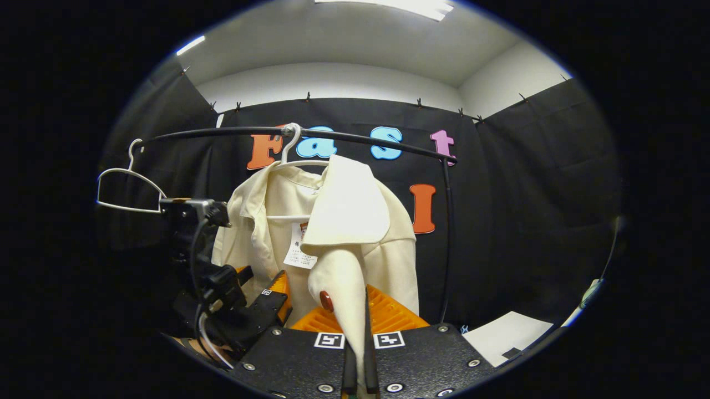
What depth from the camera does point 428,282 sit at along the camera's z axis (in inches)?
33.38

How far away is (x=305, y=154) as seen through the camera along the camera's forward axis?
38.44 inches

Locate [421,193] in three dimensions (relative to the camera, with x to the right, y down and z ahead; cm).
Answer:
(38.0, -6.9, 97.4)

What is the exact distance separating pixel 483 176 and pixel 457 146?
0.317 meters

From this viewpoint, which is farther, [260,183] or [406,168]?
[406,168]

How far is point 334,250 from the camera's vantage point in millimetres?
133

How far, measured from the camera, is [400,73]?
5.206ft

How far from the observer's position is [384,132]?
41.36 inches

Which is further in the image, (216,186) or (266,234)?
(216,186)

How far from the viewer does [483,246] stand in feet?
3.147

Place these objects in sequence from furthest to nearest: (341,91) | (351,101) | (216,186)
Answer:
(341,91) > (351,101) > (216,186)

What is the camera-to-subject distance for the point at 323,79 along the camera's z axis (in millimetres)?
1389

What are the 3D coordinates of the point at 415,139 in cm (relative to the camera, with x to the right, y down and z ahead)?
(39.4, -47.7, 105.5)

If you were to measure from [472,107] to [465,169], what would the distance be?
147.4cm

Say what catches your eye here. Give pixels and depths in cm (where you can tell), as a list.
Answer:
- white plastic hanger (288, 147)
- cream cloth jacket (333, 221)
- black metal rail (360, 139): 36.9 cm
- empty white wire hanger (125, 185)

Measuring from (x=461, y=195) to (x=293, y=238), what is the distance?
109.7cm

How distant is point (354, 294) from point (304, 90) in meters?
1.890

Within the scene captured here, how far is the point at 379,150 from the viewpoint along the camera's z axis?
3.359ft
